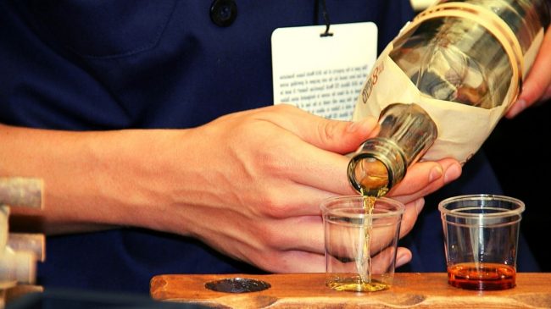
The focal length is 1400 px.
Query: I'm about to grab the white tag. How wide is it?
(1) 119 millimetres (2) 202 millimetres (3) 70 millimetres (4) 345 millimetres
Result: (3)
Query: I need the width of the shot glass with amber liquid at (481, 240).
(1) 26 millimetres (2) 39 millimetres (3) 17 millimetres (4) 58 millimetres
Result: (2)
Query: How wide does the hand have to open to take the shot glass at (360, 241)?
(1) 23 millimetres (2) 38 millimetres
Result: (2)
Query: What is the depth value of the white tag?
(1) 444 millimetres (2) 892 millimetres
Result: (2)
